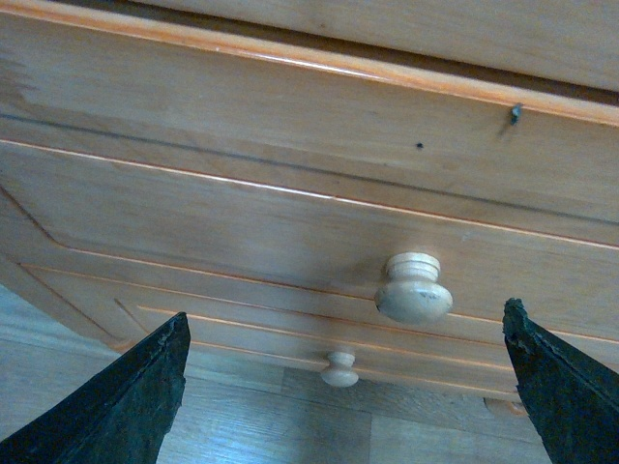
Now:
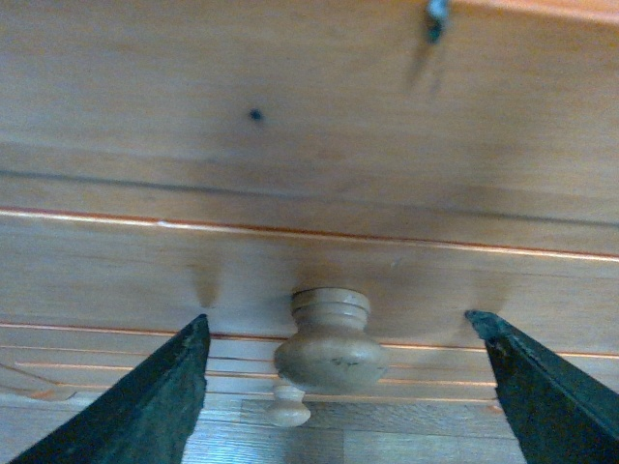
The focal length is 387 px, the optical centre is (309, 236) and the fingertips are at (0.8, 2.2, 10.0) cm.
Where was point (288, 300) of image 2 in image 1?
[385, 260]
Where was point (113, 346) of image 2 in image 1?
[229, 294]
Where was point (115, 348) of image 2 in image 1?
[230, 296]
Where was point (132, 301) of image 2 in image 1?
[278, 256]
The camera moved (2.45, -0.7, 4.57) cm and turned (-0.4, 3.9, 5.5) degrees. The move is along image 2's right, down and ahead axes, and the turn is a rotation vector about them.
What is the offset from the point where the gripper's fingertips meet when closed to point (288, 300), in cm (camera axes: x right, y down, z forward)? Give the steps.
In image 1: (385, 260)
Lens distortion: small
Without the rotation = (385, 260) rotated by (0.4, -3.9, -5.5) degrees = (360, 251)
Parallax in x = 360 - 288 = 72 px
Pixels from centre = 360 - 309 = 51 px
Depth = (focal length * move right - pixels from centre * move ahead) / parallax = (387 * 2.45 - 51 * 4.57) / 72 = (948.15 - 233.07) / 72 = 715.08 / 72 = 9.9 cm
Right of the camera = (x - centre x) * depth / focal length = (288 - 309) * 9.9 / 387 = -0.5 cm
Down from the camera = (y - centre y) * depth / focal length = (300 - 236) * 9.9 / 387 = 1.6 cm
Offset = (right, down, depth) - fingertips = (-0.5, 1.6, 9.9) - (0.8, 2.2, 10.0) = (-1.3, -0.6, -0.1) cm
Would closing now pinch that exact spot? yes
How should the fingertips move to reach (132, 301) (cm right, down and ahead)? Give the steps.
In image 1: (278, 256)
Lens distortion: small
Without the rotation = (278, 256) rotated by (0.4, -3.9, -5.5) degrees = (253, 258)
Parallax in x = 253 - 132 = 121 px
Pixels from centre = 253 - 309 = -56 px
Depth = (focal length * move right - pixels from centre * move ahead) / parallax = (387 * 2.45 - (-56) * 4.57) / 121 = (948.15 - (-255.92)) / 121 = 1204.07 / 121 = 10.0 cm
Right of the camera = (x - centre x) * depth / focal length = (132 - 309) * 10.0 / 387 = -4.6 cm
Down from the camera = (y - centre y) * depth / focal length = (301 - 236) * 10.0 / 387 = 1.7 cm
Offset = (right, down, depth) - fingertips = (-4.6, 1.7, 10.0) - (0.8, 2.2, 10.0) = (-5.4, -0.5, 0.0) cm
Would closing now pinch that exact spot? no
